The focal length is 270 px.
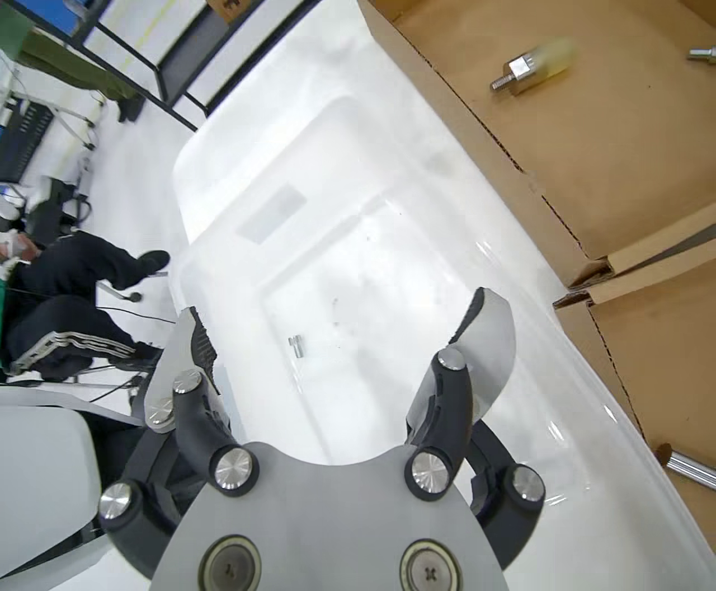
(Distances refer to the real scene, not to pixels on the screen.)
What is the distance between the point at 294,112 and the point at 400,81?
0.411 feet

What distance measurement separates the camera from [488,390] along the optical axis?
0.081 m

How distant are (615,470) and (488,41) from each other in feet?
1.130

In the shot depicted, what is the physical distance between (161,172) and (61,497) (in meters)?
1.940

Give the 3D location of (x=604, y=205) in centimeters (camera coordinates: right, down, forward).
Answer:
(18.4, -6.2, 16.8)

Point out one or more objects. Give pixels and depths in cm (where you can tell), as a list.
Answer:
- small bolt (295,345): 27.1 cm
- clear tray (347,167)

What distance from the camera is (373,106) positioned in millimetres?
261

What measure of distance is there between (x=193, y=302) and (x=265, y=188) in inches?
6.59

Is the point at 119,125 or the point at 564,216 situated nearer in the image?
the point at 564,216

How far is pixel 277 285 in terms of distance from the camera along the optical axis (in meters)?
0.290

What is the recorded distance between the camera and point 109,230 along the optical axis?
6.284 ft

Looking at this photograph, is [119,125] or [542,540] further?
[119,125]

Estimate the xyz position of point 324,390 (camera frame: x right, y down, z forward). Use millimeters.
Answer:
(-15, 89, 252)

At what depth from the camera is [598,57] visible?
17.6cm

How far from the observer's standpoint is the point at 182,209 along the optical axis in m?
0.371

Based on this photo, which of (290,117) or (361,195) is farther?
(290,117)

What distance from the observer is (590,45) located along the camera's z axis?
0.179 meters

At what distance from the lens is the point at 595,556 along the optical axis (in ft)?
0.487
